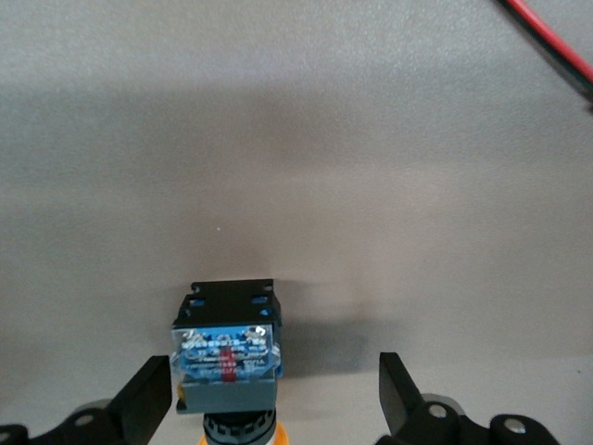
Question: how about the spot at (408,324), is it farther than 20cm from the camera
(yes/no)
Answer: no

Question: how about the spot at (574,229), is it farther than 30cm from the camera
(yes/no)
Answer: no

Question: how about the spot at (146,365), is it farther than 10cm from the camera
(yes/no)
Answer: yes

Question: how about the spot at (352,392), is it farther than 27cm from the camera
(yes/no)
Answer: no

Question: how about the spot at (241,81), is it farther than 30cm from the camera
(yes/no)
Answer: no

